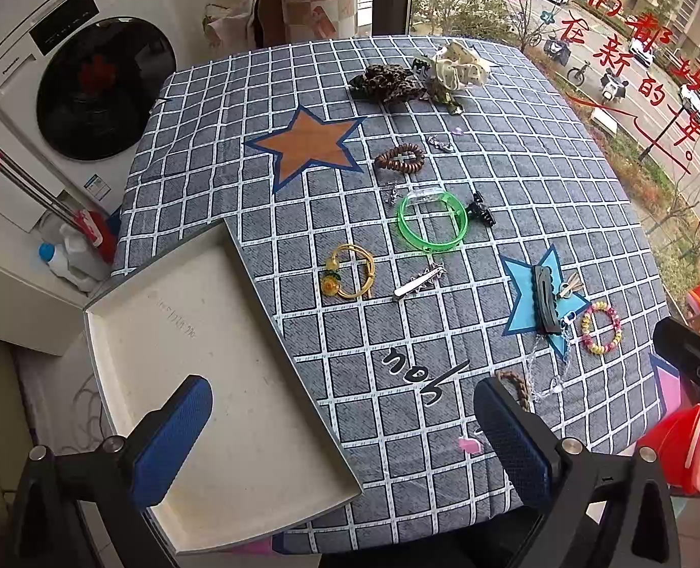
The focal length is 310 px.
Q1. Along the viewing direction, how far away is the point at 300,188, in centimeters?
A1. Approximately 34.9 cm.

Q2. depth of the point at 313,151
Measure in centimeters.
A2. It's roughly 36.8 cm from the lens.

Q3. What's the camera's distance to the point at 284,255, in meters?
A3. Its depth is about 0.321 m.

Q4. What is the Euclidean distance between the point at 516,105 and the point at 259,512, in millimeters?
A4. roughly 665 mm

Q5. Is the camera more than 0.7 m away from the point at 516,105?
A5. No.

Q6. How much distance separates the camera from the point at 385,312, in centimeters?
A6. I'd estimate 30.0 cm.

